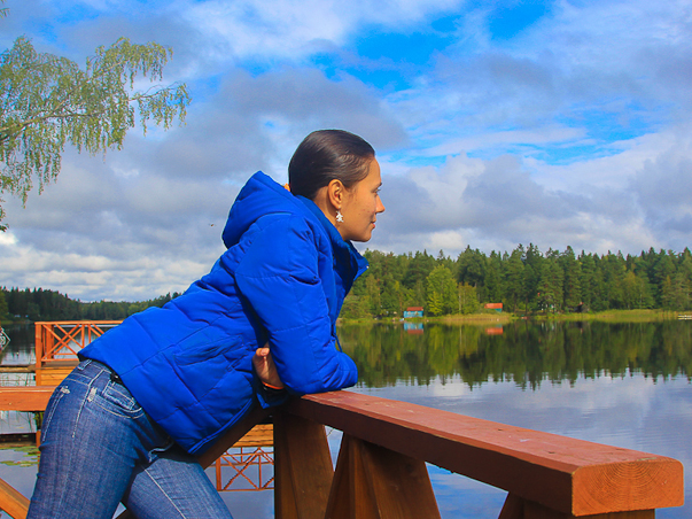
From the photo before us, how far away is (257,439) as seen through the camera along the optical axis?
1139cm

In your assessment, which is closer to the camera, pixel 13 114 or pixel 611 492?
pixel 611 492

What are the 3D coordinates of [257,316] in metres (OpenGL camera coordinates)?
(-0.17, -0.11, -1.22)

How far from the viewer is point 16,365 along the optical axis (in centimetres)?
1830

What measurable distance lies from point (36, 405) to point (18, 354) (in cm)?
4179

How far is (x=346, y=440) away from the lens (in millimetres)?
1202

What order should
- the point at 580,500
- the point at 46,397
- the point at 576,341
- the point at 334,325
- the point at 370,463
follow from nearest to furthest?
the point at 580,500 → the point at 370,463 → the point at 334,325 → the point at 46,397 → the point at 576,341

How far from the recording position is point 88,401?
1158 mm

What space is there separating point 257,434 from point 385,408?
34.9 feet

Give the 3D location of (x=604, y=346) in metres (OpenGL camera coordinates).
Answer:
(23.61, -7.92, -55.94)

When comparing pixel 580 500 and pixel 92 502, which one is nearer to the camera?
pixel 580 500

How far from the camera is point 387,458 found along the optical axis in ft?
3.62

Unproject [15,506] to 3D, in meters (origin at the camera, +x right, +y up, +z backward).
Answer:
(-0.81, -0.61, -1.57)

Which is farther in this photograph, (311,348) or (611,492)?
(311,348)

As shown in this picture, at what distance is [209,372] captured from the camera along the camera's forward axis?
1.20 m

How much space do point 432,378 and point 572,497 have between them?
1387 inches

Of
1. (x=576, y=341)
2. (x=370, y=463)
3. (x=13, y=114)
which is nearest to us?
(x=370, y=463)

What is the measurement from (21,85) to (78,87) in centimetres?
144

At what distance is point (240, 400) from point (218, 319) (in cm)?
17

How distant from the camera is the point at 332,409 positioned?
1.22 metres

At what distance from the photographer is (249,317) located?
1.25 metres

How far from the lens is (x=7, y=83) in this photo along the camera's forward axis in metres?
17.0

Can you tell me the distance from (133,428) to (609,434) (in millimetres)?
22811
